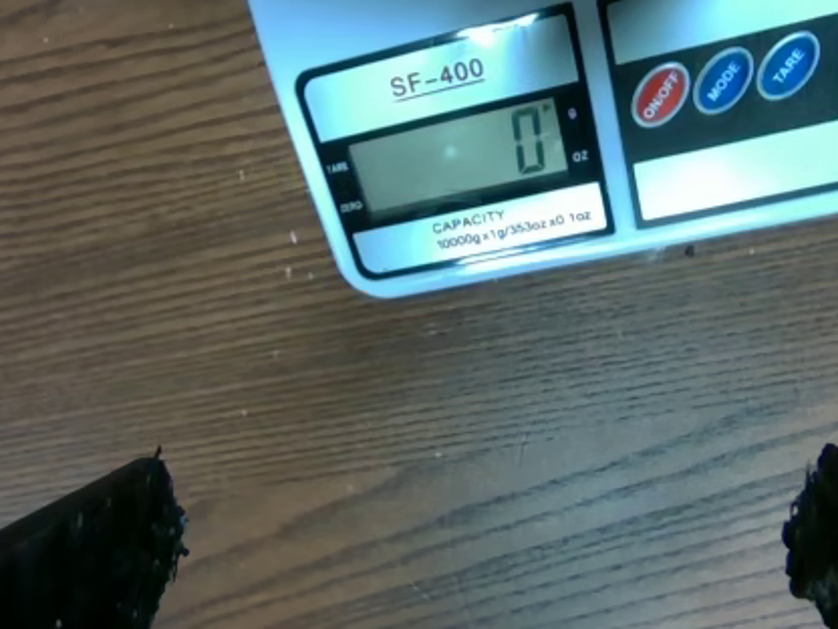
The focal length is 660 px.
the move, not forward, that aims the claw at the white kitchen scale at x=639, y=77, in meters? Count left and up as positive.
(-0.033, 0.045)
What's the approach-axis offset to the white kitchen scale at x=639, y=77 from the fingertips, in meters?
0.084
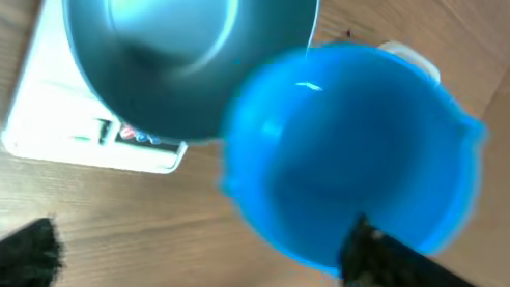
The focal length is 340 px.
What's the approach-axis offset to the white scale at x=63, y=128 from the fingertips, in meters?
0.161
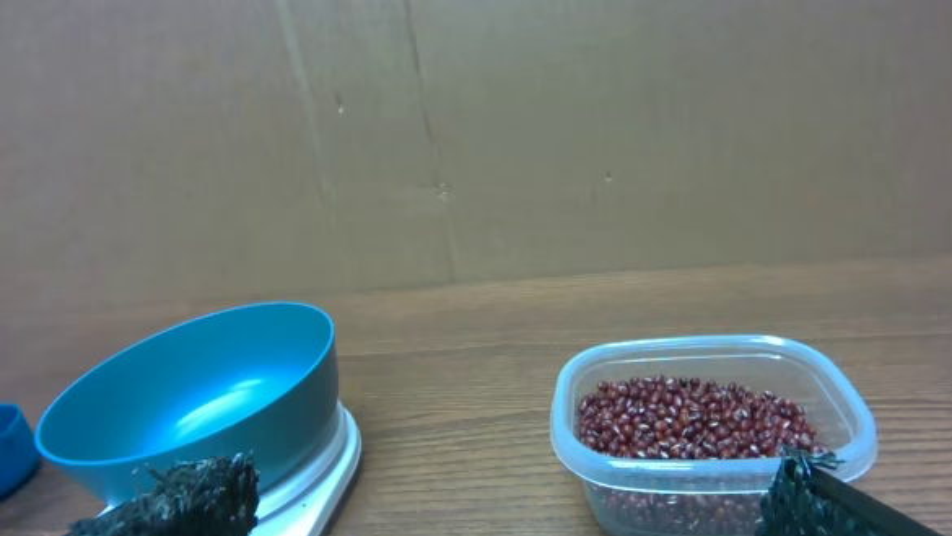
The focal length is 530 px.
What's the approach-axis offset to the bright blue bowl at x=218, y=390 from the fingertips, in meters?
0.257
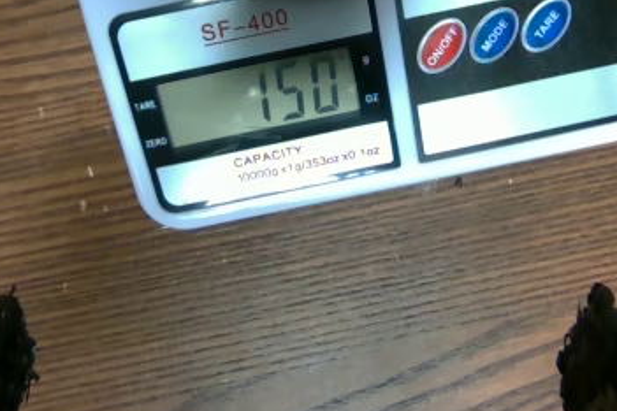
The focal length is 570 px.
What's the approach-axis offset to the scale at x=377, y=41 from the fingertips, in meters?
0.075
